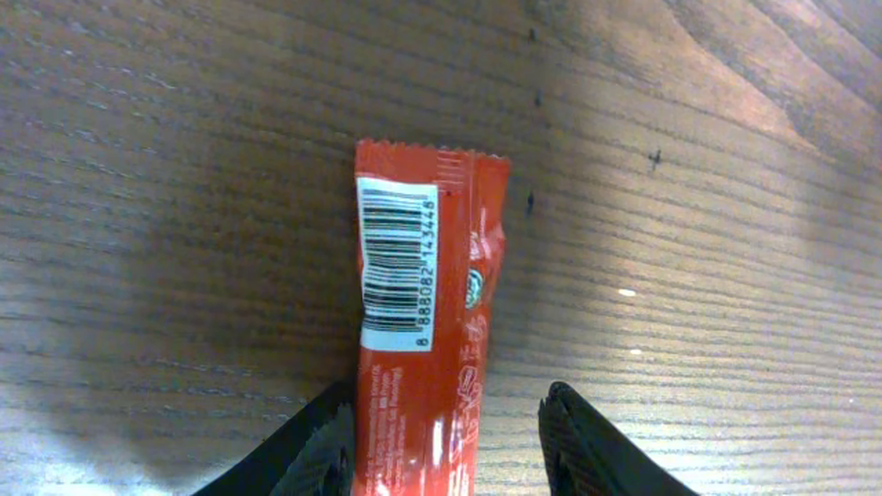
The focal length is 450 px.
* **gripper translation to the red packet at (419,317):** left by 0.1 inches; up by 0.9 inches; forward by 0.0 inches
